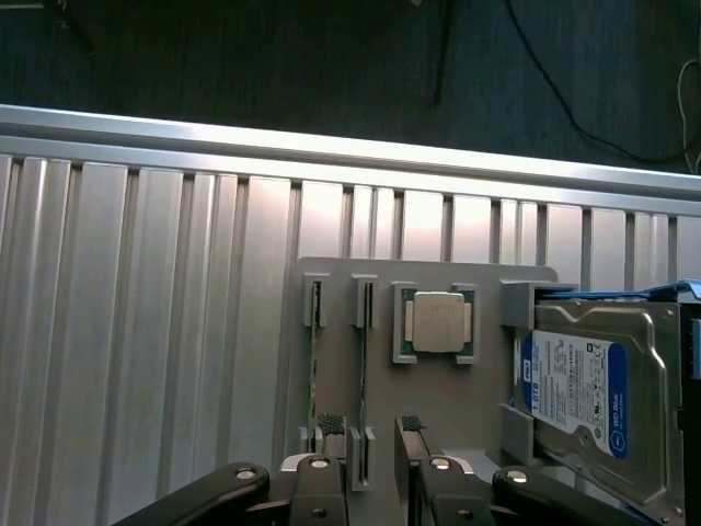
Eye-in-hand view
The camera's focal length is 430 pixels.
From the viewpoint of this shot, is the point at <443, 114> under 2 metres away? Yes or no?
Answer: Yes.
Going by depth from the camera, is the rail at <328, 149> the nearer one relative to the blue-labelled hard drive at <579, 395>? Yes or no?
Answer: No.
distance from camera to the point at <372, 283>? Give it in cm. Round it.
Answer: 30 centimetres.
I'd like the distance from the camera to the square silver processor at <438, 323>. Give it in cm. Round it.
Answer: 31 centimetres.
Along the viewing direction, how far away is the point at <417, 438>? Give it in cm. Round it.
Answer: 13 centimetres.
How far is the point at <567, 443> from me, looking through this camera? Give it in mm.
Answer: 258 millimetres.
